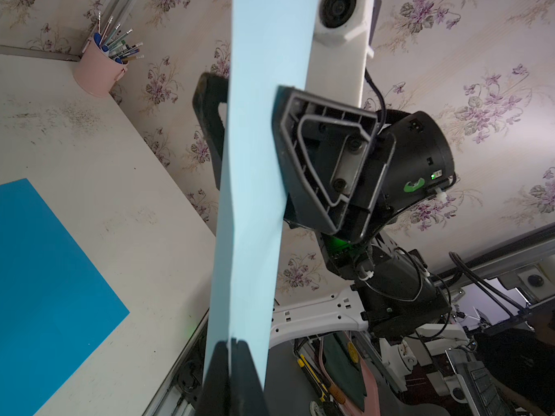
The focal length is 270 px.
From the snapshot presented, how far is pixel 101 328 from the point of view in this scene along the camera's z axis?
1.395 feet

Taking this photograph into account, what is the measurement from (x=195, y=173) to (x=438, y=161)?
69.0 cm

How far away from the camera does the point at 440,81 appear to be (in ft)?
2.07

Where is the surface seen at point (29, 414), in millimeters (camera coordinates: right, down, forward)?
(-315, 248, 309)

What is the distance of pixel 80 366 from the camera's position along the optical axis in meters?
0.38

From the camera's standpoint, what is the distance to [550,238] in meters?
0.66

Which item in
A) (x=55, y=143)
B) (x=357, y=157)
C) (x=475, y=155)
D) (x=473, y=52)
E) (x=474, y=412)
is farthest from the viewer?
(x=475, y=155)

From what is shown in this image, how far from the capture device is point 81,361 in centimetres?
38.1

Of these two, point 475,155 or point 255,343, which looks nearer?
point 255,343

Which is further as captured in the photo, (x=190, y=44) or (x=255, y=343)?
(x=190, y=44)

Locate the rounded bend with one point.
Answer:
(244,101)

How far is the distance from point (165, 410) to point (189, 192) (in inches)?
21.17

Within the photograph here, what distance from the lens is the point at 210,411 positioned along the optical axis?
6.5 cm

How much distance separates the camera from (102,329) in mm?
427

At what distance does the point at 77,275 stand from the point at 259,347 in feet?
1.47

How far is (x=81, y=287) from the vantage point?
425 millimetres

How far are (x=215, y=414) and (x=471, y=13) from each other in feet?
2.49

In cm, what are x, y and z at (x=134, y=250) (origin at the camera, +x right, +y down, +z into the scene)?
(-30.9, 8.6, 54.7)
